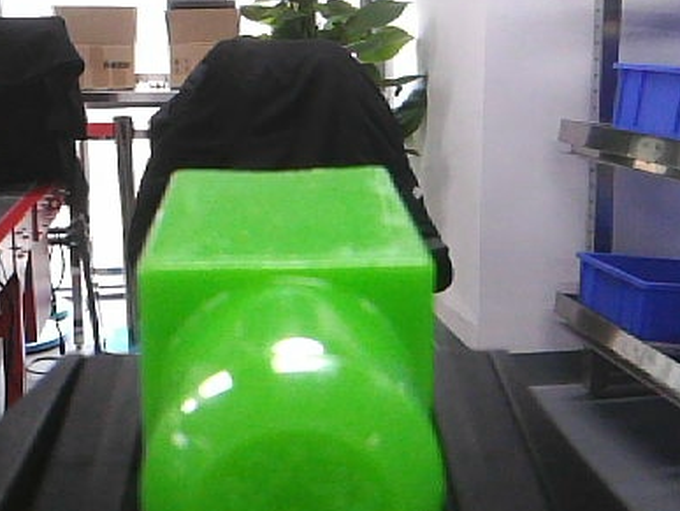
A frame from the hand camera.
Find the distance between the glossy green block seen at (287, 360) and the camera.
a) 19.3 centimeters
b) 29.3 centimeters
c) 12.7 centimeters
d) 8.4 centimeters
d

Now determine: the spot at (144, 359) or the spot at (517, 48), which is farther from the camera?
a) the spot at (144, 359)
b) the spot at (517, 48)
b

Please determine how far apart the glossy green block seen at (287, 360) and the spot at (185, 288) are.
1.5 centimeters

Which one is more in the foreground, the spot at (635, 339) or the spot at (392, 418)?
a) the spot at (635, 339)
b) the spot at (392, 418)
b

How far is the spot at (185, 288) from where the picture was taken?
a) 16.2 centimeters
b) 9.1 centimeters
b

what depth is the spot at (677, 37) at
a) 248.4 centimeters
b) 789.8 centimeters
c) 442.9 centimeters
a

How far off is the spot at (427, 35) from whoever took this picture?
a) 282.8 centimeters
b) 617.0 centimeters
a

